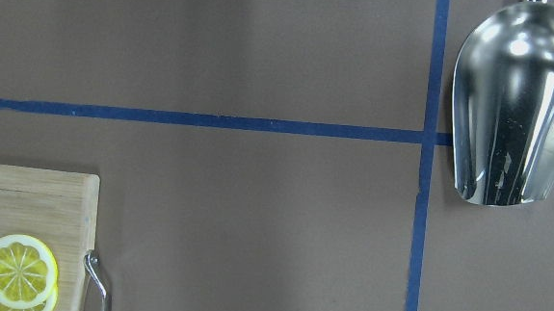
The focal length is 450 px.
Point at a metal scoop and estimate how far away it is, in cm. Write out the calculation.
Pixel: (525, 65)
Opposite edges: (480, 203), (547, 4)
Span in the image = sqrt((547 - 480)^2 + (203 - 4)^2) = 210 px
Actual span: about 14.8 cm
Depth = focal length * actual span / span in the image = 450 * 14.8 / 210 = 31.7 cm
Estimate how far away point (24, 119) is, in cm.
36.5
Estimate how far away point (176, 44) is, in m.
0.36
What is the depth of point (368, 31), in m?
0.35
